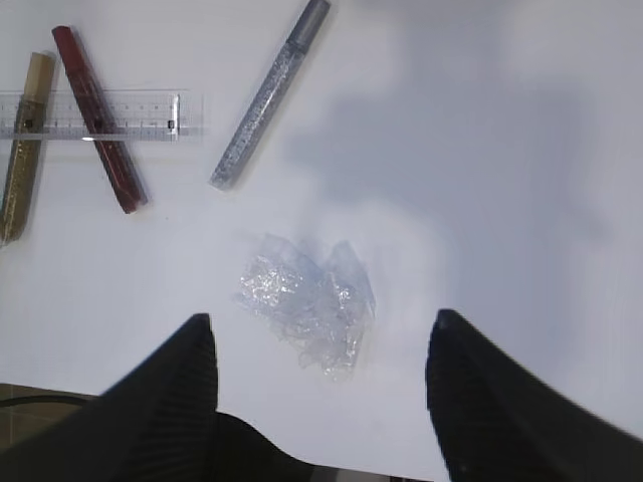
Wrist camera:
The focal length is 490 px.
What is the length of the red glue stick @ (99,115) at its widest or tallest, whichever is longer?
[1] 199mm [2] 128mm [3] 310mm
[2] 128mm
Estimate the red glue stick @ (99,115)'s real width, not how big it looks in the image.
17mm
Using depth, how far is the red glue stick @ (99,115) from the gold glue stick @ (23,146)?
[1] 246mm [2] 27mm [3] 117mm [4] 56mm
[4] 56mm
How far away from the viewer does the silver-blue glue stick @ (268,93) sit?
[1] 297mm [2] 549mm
[1] 297mm
